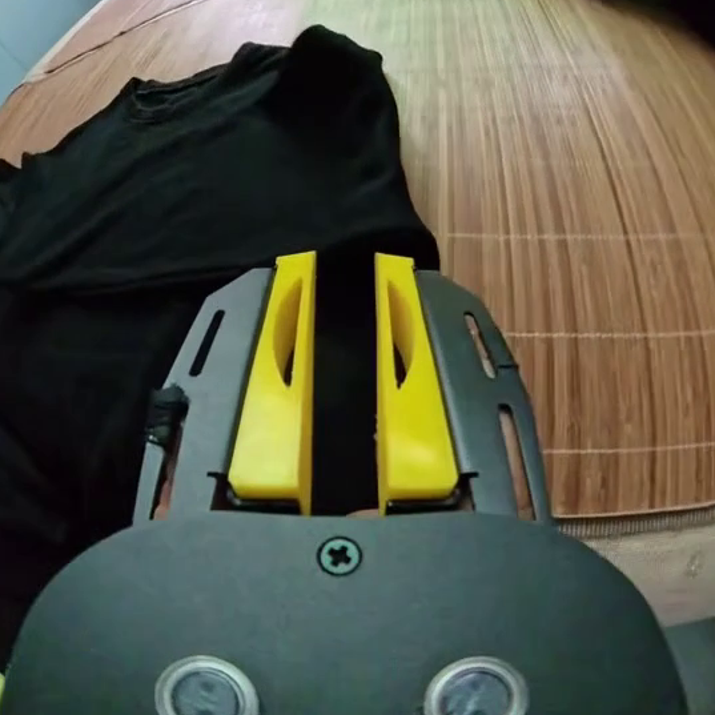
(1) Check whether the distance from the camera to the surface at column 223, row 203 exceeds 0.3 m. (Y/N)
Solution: Y
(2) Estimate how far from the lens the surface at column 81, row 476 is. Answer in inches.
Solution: 16.3
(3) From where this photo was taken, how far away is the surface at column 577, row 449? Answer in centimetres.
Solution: 31.1
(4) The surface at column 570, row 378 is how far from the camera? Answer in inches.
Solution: 12.9
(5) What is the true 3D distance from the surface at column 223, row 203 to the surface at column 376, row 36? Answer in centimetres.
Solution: 44.2
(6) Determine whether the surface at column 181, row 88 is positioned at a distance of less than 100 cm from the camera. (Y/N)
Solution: Y
